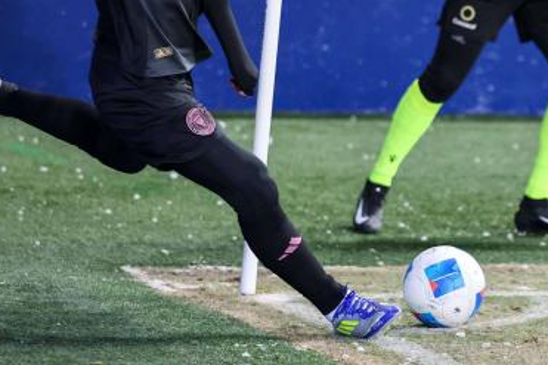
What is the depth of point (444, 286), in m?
6.957
